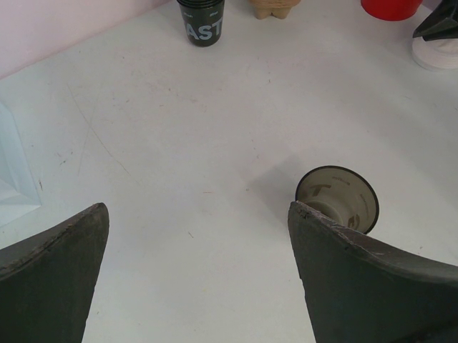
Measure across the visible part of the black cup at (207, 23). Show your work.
Physical span: about 6.6 cm
Edge pixels: (184, 23), (221, 23)
Span in pixels = 221 - 184 = 37 px
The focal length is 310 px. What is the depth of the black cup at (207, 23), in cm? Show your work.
Distance from the camera = focal length * physical span / span in pixels = 310 * 6.6 / 37 = 55.3 cm
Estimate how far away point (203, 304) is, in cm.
38.3
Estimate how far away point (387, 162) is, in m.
0.454
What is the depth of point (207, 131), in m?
0.501
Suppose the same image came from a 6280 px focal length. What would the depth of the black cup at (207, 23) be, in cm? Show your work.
Distance from the camera = focal length * physical span / span in pixels = 6280 * 6.6 / 37 = 1120.2 cm
